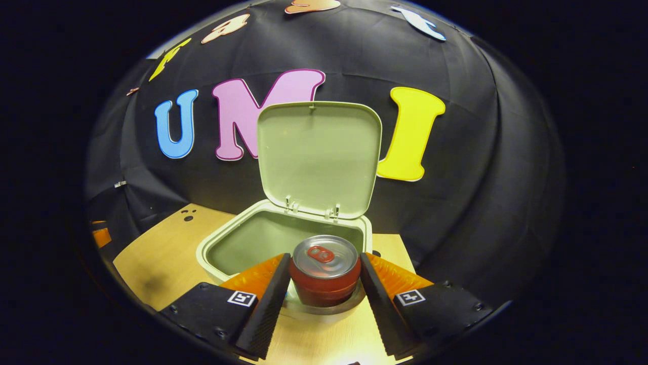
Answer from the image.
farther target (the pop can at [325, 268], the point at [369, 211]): The point at [369, 211]
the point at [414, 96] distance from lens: 29.3cm
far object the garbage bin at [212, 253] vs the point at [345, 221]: The point at [345, 221]
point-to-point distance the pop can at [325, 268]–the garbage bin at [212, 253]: 16.2cm
